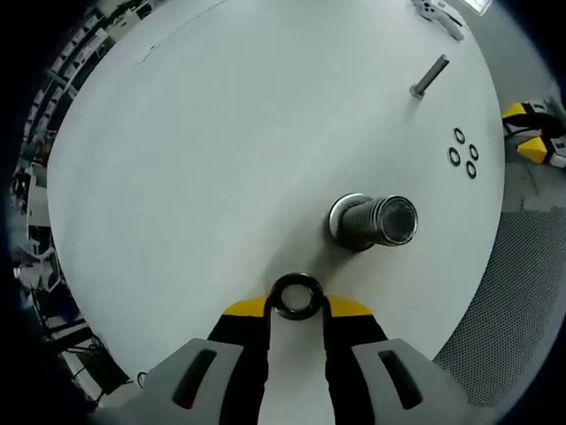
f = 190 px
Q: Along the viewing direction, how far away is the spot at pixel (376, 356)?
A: 5 centimetres
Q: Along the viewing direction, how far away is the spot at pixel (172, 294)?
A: 13 centimetres
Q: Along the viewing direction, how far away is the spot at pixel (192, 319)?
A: 13 centimetres
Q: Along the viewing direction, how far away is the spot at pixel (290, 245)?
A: 13 centimetres
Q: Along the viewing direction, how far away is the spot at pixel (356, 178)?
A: 13 centimetres
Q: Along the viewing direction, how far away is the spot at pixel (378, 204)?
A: 6 centimetres
